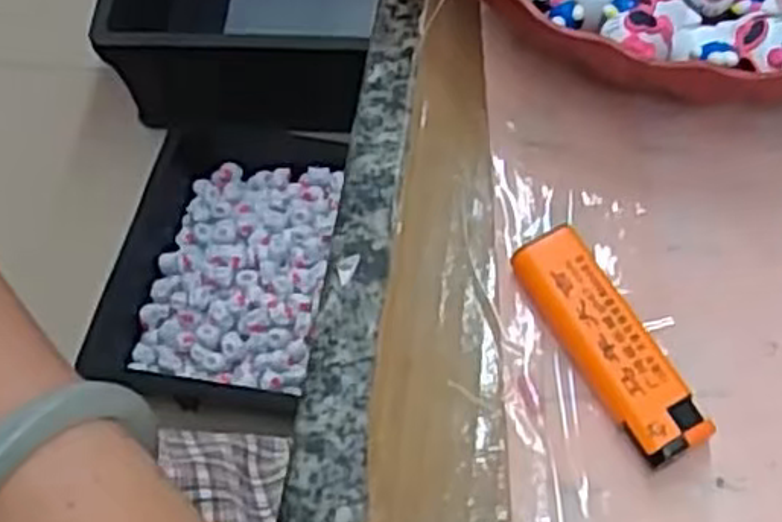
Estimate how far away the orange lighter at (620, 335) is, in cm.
31.0
